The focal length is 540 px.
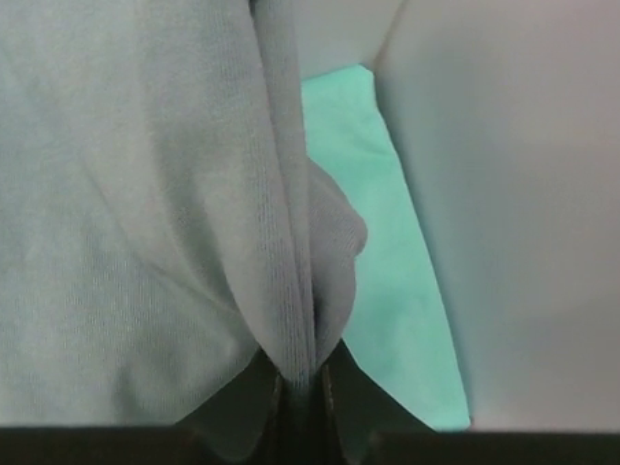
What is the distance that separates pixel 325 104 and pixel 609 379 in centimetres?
18.2

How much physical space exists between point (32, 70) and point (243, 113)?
7.7 cm

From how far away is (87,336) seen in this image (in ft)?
0.450

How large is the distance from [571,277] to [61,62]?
15.7 centimetres

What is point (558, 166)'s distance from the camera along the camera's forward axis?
160mm

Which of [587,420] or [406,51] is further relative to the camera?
[406,51]

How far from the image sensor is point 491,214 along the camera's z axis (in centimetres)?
19.7

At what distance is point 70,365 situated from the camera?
0.137 m

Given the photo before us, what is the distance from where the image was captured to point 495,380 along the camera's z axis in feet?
0.695

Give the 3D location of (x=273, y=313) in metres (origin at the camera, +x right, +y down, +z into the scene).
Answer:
(-0.007, 0.016, 0.108)

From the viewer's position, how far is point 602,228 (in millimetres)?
146

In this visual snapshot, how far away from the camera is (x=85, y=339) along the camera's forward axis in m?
0.137

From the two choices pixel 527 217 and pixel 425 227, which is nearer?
pixel 527 217

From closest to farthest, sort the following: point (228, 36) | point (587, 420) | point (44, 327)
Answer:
point (228, 36) → point (44, 327) → point (587, 420)

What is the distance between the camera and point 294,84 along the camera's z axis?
127 millimetres

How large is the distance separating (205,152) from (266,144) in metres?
0.015

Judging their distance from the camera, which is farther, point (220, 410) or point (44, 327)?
point (44, 327)

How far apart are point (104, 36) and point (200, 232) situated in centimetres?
5.7

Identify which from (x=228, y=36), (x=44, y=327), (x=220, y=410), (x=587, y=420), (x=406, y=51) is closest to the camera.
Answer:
(x=220, y=410)

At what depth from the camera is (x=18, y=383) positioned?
0.139m

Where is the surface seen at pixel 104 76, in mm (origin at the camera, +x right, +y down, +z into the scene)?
(-51, -39, 137)

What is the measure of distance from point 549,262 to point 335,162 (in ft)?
0.418

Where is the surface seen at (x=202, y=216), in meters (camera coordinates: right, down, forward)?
(-0.024, -0.004, 0.121)
